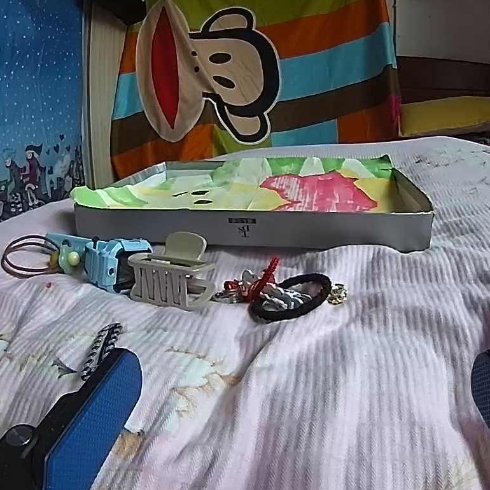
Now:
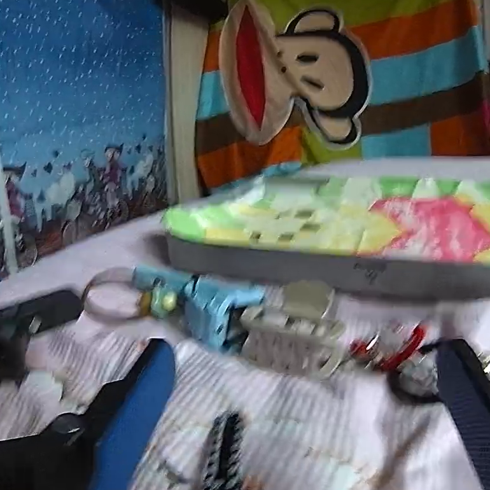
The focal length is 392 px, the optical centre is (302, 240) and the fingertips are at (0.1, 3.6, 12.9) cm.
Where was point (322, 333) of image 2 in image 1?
[195, 270]
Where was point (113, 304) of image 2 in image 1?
[27, 263]
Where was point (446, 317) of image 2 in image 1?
[310, 259]
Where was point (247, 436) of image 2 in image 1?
[122, 339]
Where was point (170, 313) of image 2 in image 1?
[74, 268]
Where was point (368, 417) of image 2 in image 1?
[228, 331]
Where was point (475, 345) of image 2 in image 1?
[331, 277]
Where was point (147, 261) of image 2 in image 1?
[57, 231]
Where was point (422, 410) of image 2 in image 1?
[274, 323]
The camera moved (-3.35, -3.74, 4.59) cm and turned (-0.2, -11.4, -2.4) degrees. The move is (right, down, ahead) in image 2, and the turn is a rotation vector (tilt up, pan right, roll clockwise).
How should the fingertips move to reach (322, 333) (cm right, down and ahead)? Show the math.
Match in image 1: (195, 270)
Lens distortion: small
With the camera's turn undone = (195, 270) rotated by (0.2, 11.4, 2.4) degrees = (274, 265)
Disparity in y = 265 - 333 = -68 px
Pixels from centre = 265 - 240 = 25 px
Depth = (focal length · move down - pixels from centre · move ahead) / disparity = (392 · (-3.74) - 25 · 4.59) / (-68) = (-1466.08 - 114.75) / (-68) = -1580.83 / (-68) = 23.2 cm
Right of the camera = (x - centre x) · depth / focal length = (322 - 302) · 23.2 / 392 = 1.2 cm
Down from the camera = (y - centre y) · depth / focal length = (333 - 240) · 23.2 / 392 = 5.5 cm
From the fingertips = (right, down, depth) - fingertips = (1.2, 5.5, 23.2) - (0.1, 3.6, 12.9) = (1.1, 1.9, 10.3) cm
Would closing now pinch that exact spot? no
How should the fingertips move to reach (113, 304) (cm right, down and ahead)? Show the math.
Match in image 1: (27, 263)
Lens distortion: too large to triangulate
Depth ≈ 26.0 cm
Right of the camera ≈ -13.8 cm
Down from the camera ≈ 4.7 cm
From the fingertips = (right, down, depth) - fingertips = (-13.8, 4.7, 26.0) - (0.1, 3.6, 12.9) = (-13.9, 1.1, 13.1) cm
Would closing now pinch that exact spot? no
